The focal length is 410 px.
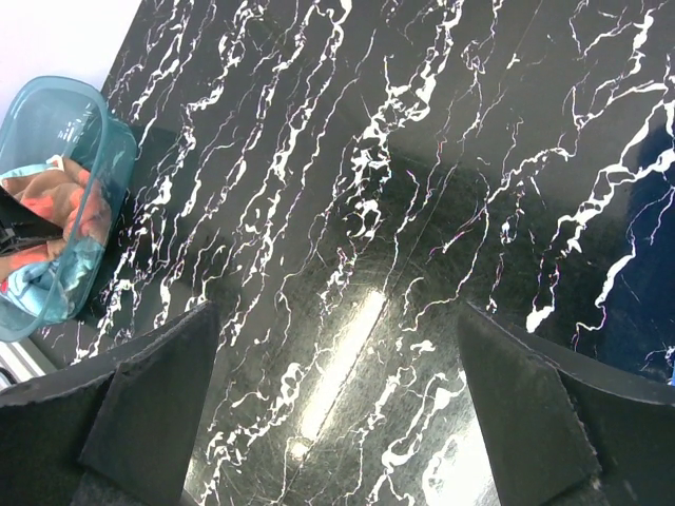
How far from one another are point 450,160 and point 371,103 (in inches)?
4.48

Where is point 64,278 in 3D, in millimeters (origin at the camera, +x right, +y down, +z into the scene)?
(-374, 29, 553)

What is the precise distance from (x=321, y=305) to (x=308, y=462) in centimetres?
16.0

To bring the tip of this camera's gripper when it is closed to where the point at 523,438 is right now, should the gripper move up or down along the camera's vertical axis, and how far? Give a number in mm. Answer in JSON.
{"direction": "down", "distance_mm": 23}

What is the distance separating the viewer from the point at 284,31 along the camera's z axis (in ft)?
1.70

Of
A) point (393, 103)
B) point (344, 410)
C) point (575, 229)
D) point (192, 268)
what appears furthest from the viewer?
point (192, 268)

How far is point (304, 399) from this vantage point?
1.411ft

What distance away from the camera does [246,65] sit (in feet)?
1.76

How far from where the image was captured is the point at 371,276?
419 millimetres

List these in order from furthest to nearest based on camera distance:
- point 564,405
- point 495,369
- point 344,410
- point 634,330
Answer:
point 344,410 > point 634,330 > point 495,369 > point 564,405

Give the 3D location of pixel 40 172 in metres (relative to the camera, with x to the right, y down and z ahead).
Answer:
(-0.462, -0.131, 0.626)

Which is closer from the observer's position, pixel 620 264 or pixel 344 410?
pixel 620 264

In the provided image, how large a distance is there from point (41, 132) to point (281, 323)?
51.9 cm

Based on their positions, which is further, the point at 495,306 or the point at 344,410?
the point at 344,410

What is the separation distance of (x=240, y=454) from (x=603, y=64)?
524 millimetres

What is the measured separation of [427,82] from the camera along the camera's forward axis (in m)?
0.43

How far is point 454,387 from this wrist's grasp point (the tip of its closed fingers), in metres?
0.26

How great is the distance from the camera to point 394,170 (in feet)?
1.40

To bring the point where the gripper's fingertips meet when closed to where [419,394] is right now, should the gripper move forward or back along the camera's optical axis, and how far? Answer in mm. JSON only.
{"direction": "forward", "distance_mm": 233}

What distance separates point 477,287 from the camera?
0.38m

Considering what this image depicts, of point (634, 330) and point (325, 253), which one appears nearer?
point (634, 330)

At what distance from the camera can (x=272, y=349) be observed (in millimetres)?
454

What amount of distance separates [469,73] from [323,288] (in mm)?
264

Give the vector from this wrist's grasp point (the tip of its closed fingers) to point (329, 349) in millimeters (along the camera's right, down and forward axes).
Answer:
(-11, 75, 277)

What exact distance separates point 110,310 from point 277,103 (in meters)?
0.37

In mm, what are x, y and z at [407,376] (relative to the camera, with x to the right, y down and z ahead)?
(62, 112, 389)

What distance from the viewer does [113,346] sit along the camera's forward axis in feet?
1.84
